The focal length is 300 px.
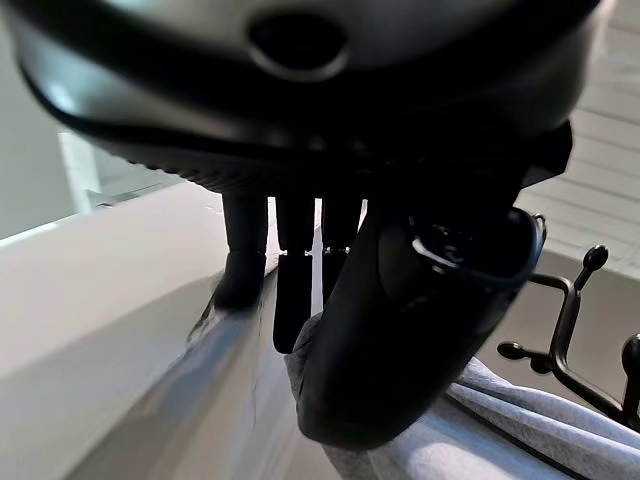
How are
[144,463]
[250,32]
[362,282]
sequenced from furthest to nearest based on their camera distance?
[144,463] → [362,282] → [250,32]

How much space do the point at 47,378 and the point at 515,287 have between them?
5.41 inches

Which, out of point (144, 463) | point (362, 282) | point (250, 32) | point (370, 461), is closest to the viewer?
point (250, 32)

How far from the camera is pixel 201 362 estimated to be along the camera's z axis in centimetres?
11.0

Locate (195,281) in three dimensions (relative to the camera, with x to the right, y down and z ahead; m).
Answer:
(-0.059, 0.013, 0.129)

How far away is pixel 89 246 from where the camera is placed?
14.5 centimetres

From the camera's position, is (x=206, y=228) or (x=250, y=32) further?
(x=206, y=228)

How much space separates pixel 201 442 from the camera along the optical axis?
4.88 inches

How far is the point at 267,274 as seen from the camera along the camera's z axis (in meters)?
0.132

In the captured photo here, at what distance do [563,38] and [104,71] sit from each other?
0.228 feet

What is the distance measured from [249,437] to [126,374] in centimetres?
8.3

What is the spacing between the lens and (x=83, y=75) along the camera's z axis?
48mm

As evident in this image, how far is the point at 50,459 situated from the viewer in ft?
0.268

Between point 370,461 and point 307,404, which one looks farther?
point 370,461

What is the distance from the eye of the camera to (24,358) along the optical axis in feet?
0.329

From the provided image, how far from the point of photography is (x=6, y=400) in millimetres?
90

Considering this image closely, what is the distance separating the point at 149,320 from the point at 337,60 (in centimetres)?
11.2

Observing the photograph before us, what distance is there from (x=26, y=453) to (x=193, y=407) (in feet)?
0.149

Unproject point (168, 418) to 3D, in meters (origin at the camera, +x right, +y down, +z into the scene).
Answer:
(-0.056, 0.056, 0.103)

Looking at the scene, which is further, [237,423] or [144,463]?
[237,423]

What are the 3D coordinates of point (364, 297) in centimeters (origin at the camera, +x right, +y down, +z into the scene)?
(0.7, 1.0, 6.6)

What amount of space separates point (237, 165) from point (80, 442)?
0.294 ft

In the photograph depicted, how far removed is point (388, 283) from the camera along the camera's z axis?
61 millimetres
